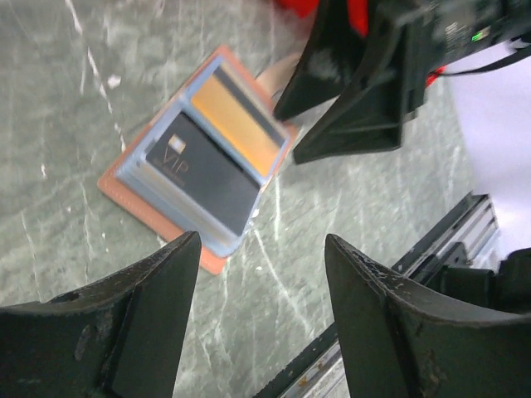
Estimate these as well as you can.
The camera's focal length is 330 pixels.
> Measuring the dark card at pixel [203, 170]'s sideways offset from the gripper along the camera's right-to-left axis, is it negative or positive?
positive
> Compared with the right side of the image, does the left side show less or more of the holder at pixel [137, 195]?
more
